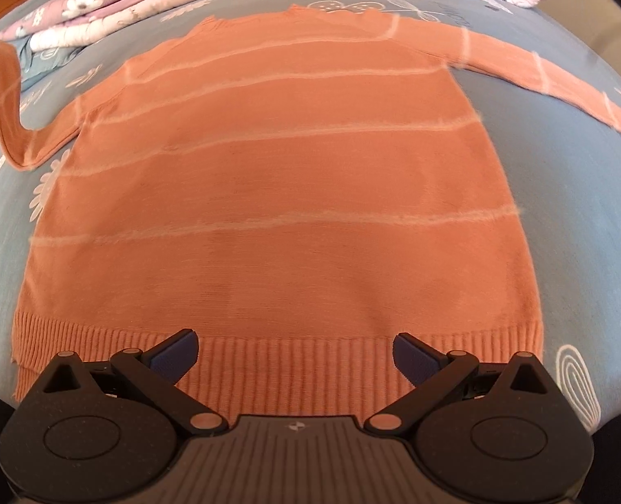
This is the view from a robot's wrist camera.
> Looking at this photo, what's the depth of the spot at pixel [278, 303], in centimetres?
roughly 18.1 centimetres
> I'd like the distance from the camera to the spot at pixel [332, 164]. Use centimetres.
roughly 22.2 centimetres
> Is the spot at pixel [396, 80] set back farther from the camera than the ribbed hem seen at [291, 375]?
yes
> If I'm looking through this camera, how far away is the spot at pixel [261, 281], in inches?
roughly 7.4 inches
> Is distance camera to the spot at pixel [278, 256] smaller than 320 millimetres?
yes
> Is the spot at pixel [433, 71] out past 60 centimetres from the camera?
no
